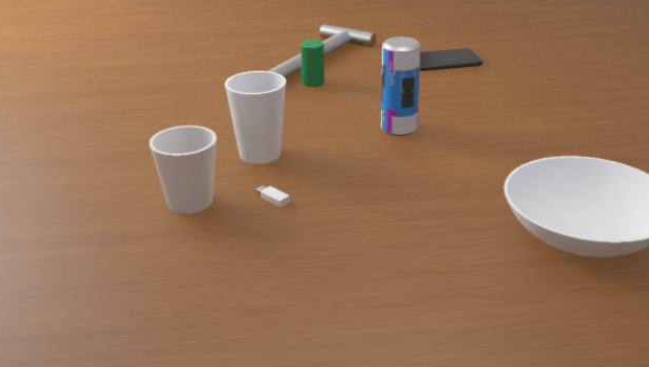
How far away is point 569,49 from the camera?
141.3cm

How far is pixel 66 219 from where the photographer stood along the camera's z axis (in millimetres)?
937

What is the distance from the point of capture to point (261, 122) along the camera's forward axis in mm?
1013

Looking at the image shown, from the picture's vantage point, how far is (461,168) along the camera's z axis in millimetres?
1027

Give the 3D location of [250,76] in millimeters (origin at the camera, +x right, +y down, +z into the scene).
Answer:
(-101, -146, 1055)

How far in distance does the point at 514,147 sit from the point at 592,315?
1.181ft

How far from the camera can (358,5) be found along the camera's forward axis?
5.500ft

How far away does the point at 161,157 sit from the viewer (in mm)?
898

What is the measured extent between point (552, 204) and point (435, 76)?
0.442 meters

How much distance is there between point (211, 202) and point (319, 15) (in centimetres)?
77.0

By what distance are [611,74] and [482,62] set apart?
0.215 metres

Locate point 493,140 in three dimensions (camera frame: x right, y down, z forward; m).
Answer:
(0.239, -0.061, 1.098)

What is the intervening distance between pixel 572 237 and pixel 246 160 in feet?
1.479

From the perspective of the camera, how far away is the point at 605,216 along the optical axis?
0.910 meters

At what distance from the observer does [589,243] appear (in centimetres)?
79.0

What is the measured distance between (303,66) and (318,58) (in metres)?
0.031

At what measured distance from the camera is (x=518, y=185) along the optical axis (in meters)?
0.913

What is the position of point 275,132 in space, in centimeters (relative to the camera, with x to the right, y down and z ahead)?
(-6.5, -6.8, 103.4)
